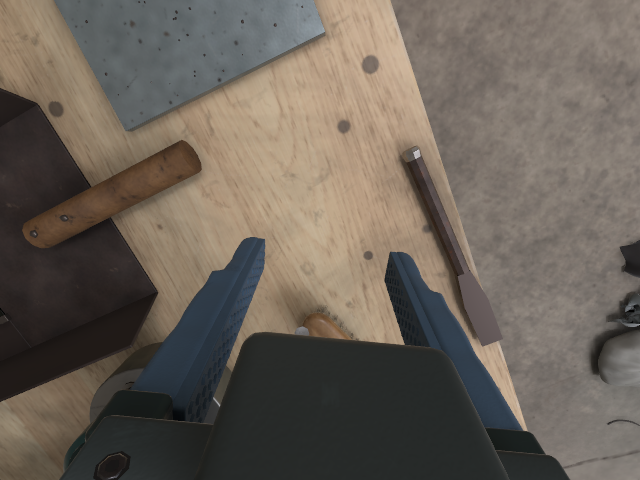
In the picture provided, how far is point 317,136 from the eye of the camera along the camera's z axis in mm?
292

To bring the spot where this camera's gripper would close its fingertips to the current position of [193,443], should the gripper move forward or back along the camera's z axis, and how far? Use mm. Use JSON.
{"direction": "back", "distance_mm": 114}

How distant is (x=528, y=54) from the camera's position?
3.440 feet

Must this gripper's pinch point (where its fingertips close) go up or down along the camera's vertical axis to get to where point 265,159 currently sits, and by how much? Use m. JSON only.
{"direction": "up", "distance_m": 0.083}

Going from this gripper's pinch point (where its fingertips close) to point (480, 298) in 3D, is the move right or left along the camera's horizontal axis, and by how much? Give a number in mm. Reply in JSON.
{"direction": "right", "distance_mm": 150}

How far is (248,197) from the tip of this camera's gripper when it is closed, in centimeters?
16.6

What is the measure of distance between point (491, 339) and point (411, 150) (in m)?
0.205

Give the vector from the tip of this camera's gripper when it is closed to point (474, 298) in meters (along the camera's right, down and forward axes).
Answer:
(0.144, 0.046, 0.147)

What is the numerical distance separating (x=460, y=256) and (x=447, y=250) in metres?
0.013

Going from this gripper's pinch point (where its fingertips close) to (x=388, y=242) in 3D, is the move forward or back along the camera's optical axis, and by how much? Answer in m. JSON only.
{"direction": "forward", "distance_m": 0.147}

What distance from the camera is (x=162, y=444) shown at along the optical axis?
0.177ft

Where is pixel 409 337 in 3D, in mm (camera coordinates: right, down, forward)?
(32, 35, 118)

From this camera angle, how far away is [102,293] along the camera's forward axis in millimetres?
345

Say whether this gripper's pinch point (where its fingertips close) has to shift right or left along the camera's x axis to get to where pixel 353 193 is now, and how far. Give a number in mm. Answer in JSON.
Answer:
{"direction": "right", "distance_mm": 28}

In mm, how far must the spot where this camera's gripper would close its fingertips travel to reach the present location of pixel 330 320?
155

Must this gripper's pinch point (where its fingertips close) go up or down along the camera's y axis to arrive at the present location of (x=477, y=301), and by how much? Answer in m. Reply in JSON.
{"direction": "down", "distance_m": 0.049}

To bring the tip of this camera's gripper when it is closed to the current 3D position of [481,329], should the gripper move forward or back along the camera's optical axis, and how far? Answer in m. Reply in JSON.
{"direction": "forward", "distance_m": 0.158}

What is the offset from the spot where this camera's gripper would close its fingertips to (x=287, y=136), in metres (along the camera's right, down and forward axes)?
(-0.032, -0.102, 0.125)

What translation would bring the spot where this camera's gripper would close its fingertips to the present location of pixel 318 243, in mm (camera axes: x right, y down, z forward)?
(-4, -7, 151)
